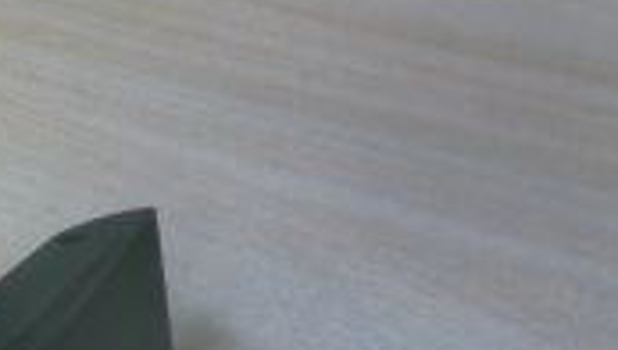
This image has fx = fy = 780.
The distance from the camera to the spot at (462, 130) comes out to twelve centimetres.
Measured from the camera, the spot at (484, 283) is eleven centimetres away.
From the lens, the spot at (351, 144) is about twelve centimetres away.
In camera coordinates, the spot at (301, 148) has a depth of twelve centimetres.
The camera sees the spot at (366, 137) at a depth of twelve centimetres.
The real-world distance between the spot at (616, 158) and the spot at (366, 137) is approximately four centimetres.
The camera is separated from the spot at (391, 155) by twelve centimetres.
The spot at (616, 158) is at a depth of eleven centimetres.
